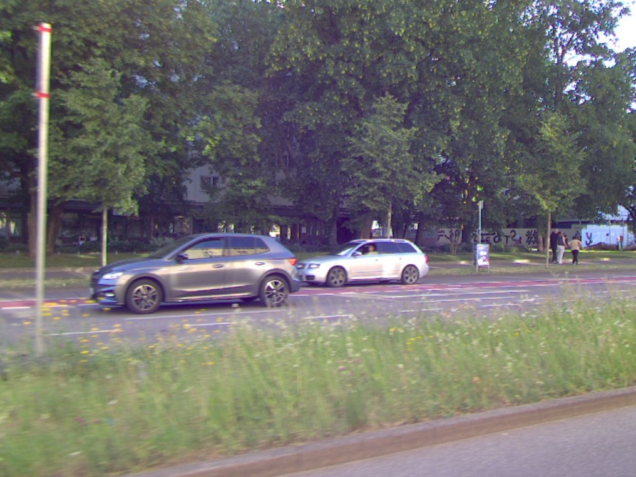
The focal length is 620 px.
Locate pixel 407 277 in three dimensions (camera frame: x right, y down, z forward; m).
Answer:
(2.93, 1.22, 20.11)

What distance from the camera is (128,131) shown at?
19.8 meters

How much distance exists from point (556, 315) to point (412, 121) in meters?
20.5

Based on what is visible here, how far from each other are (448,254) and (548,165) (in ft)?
22.0

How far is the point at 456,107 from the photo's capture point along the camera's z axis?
26.3 m

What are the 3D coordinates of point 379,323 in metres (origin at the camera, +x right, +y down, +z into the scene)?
(0.72, 0.95, 7.15)

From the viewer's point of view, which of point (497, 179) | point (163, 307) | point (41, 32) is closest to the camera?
point (41, 32)

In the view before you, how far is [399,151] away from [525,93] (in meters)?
18.2

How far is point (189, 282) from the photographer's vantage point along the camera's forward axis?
11794 millimetres

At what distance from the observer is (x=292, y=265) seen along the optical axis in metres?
12.7

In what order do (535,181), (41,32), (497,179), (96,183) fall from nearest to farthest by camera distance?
(41,32) → (96,183) → (535,181) → (497,179)

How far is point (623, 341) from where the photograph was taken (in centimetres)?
613

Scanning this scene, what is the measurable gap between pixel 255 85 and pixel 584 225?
158 feet

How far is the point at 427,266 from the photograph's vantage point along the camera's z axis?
20014 millimetres

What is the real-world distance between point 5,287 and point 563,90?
34026 mm

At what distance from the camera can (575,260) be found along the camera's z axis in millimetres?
30103

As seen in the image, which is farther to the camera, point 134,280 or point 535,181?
point 535,181

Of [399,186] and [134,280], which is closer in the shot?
[134,280]

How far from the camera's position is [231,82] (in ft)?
85.2

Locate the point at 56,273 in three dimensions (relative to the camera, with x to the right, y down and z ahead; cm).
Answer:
(-838, 106, 2035)

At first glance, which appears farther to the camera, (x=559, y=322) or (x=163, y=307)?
(x=163, y=307)

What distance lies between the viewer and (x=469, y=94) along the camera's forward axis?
3027 centimetres

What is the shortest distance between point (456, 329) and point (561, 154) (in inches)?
940
